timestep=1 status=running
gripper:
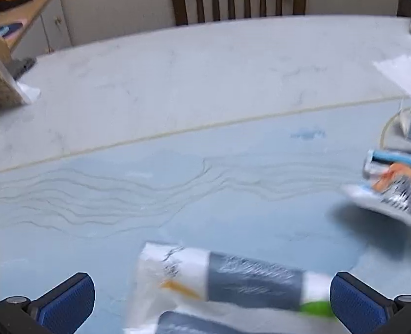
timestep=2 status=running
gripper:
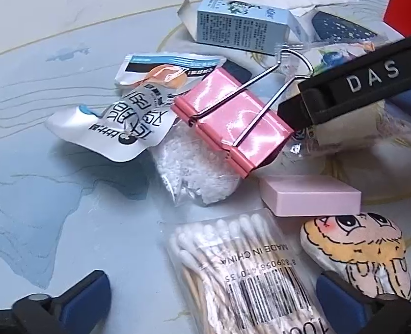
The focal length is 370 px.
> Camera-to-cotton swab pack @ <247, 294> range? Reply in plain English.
The estimated depth of the cotton swab pack @ <247, 294> from the camera is 5.5 inches.
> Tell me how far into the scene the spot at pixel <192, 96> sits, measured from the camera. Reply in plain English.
By my estimate, the spot at pixel <192, 96> is 7.0 inches from the camera.
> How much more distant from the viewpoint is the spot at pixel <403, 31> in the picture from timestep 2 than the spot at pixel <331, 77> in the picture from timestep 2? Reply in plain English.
Along the optical axis, the spot at pixel <403, 31> in the picture from timestep 2 is offset behind the spot at pixel <331, 77> in the picture from timestep 2 by 7.5 inches.
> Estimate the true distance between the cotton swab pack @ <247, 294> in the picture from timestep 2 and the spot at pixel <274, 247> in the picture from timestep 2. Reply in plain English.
The real-world distance between the cotton swab pack @ <247, 294> in the picture from timestep 2 and the spot at pixel <274, 247> in the picture from timestep 2 is approximately 1.0 inches.
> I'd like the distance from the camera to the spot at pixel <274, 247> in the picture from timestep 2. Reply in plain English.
The spot at pixel <274, 247> in the picture from timestep 2 is at a depth of 6.1 inches.
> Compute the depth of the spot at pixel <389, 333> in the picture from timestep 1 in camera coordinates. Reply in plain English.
The spot at pixel <389, 333> in the picture from timestep 1 lies at roughly 2.9 inches from the camera.
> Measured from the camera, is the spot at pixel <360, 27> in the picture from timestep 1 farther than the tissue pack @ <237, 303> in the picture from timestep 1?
Yep.
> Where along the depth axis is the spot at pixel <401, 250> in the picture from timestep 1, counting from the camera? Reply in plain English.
The spot at pixel <401, 250> in the picture from timestep 1 appears at a camera distance of 9.6 inches.
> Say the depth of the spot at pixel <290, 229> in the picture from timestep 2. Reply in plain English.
The camera is separated from the spot at pixel <290, 229> in the picture from timestep 2 by 6.9 inches.
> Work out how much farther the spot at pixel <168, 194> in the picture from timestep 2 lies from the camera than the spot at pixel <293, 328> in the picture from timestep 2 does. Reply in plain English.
The depth gap between the spot at pixel <293, 328> in the picture from timestep 2 and the farther spot at pixel <168, 194> in the picture from timestep 2 is 2.6 inches.
